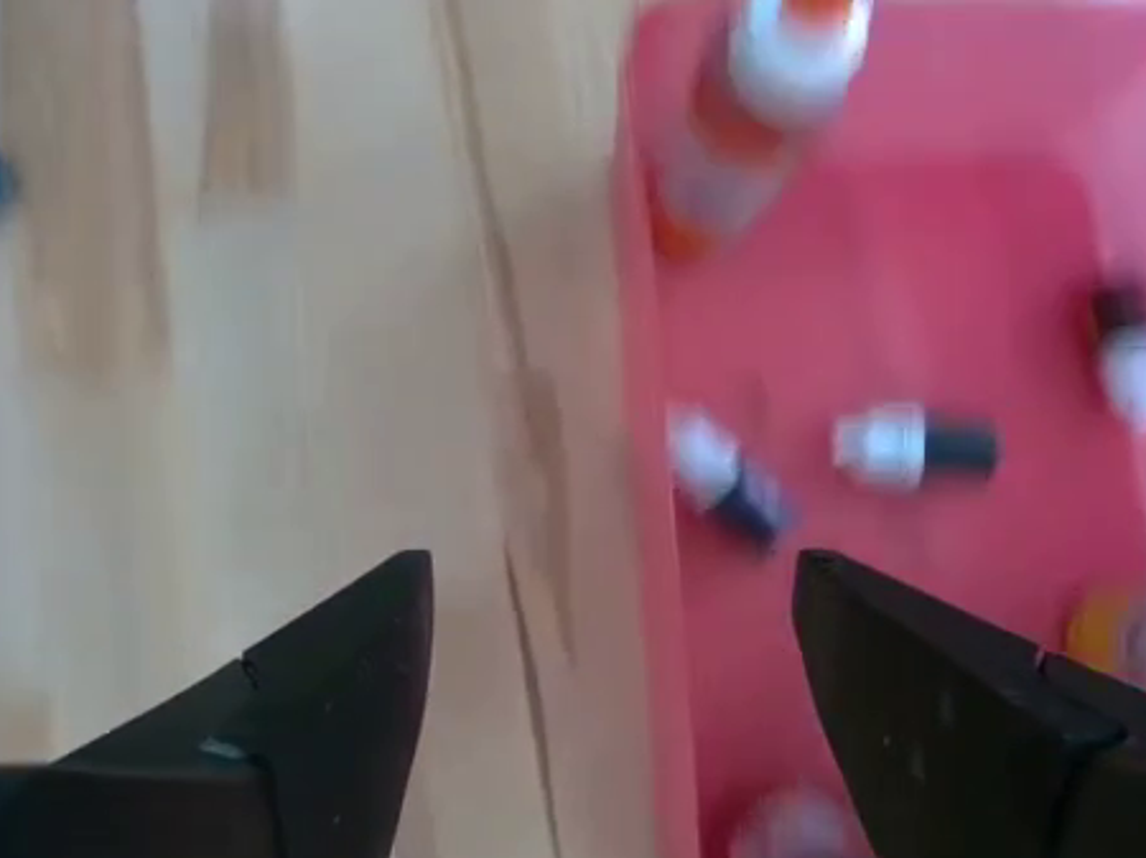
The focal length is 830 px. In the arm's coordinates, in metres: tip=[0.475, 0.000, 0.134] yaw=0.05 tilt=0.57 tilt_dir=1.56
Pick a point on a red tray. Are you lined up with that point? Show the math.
Red tray: pixel (1063, 138)
Going straight down, the gripper lands at: (574, 619)
Gap right in the picture ~ 0.166 m
Gap up in the picture ~ 0.160 m
Picture right, in the arm's axes = (cos(yaw), sin(yaw)) = (cos(0.05), sin(0.05)) = (0.999, 0.050)
Picture up, in the arm's axes = (-sin(yaw), cos(yaw)) = (-0.050, 0.999)
Move = gap right * picture right + gap up * picture up = 0.166 * (0.999, 0.050) + 0.160 * (-0.050, 0.999) = (0.158, 0.168) m
New position = tip + move = (0.475, 0.000) + (0.158, 0.168) = (0.633, 0.168) m
Distance to move = sqrt(0.158**2 + 0.168**2) = 0.231 m
Lined up (within 0.02 m)? 0.231 >= 0.02, so no
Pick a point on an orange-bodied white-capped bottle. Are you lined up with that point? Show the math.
Orange-bodied white-capped bottle: pixel (780, 64)
Going straight down, the gripper lands at: (574, 619)
Gap right in the picture ~ 0.038 m
Gap up in the picture ~ 0.114 m
Picture right, in the arm's axes = (cos(yaw), sin(yaw)) = (cos(0.05), sin(0.05)) = (0.999, 0.050)
Picture up, in the arm's axes = (-sin(yaw), cos(yaw)) = (-0.050, 0.999)
Move = gap right * picture right + gap up * picture up = 0.038 * (0.999, 0.050) + 0.114 * (-0.050, 0.999) = (0.032, 0.116) m
New position = tip + move = (0.475, 0.000) + (0.032, 0.116) = (0.507, 0.116) m
Distance to move = sqrt(0.032**2 + 0.116**2) = 0.120 m
Lined up (within 0.02 m)? 0.120 >= 0.02, so no
